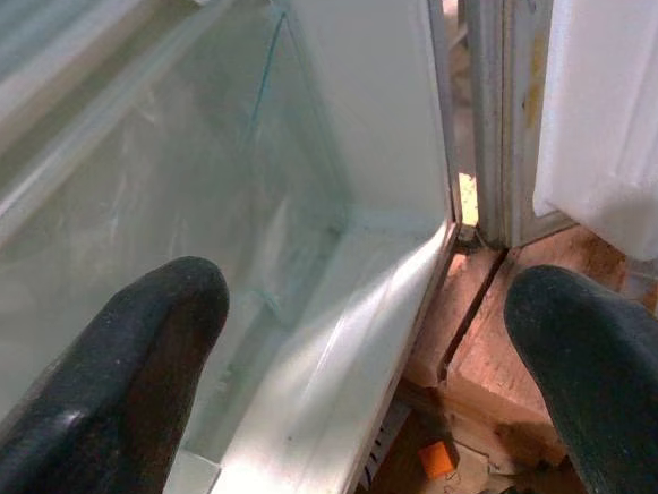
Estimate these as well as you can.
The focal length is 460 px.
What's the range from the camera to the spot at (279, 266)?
Approximately 32.8 cm.

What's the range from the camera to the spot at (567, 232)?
Approximately 39.4 cm.

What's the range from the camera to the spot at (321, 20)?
Approximately 26.3 cm.

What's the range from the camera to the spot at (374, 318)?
Approximately 33.6 cm.

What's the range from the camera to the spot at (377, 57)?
Approximately 27.0 cm.

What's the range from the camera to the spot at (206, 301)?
Approximately 8.9 cm.

